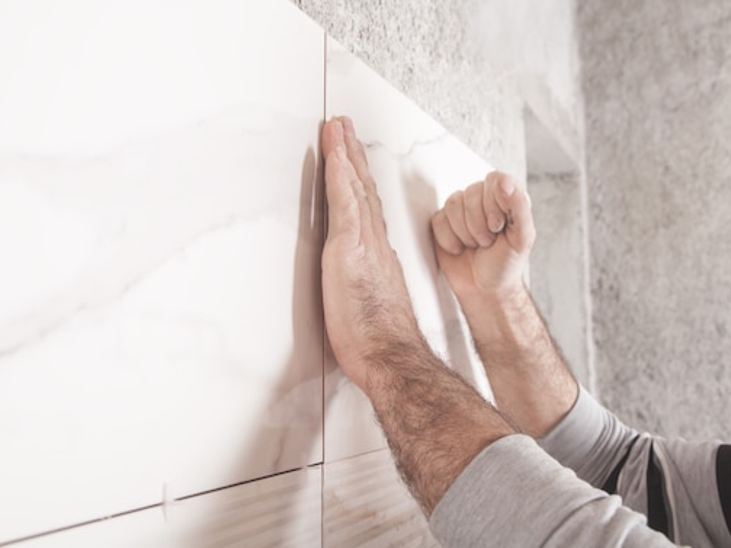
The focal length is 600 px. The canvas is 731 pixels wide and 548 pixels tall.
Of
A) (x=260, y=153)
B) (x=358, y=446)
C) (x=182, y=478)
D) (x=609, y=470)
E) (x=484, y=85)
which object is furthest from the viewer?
(x=484, y=85)

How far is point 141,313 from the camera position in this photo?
405 mm

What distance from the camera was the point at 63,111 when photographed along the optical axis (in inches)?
14.1

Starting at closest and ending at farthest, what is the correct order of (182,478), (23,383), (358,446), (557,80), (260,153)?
(23,383), (182,478), (260,153), (358,446), (557,80)

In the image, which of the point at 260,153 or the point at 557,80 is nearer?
the point at 260,153

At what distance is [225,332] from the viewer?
0.48 metres

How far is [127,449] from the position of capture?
39 cm

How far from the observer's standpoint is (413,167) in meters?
0.82

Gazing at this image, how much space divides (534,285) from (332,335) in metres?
1.74

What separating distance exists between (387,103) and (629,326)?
68.2 inches

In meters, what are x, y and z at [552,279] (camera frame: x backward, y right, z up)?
(-2.19, 0.68, -0.02)

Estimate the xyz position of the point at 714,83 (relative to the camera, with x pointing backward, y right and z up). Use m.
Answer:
(-2.13, 1.22, 0.67)

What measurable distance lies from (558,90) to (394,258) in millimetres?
1474

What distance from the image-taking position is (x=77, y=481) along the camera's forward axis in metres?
0.36

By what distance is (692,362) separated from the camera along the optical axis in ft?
6.75

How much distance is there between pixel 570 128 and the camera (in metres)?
2.05

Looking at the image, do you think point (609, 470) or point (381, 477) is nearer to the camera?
point (381, 477)

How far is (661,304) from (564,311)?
330mm

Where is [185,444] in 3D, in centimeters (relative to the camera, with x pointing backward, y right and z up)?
(-44, -13, -12)

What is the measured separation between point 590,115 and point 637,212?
0.42 meters

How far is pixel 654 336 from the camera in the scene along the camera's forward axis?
2.12 metres

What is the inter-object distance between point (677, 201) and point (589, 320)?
0.52 metres
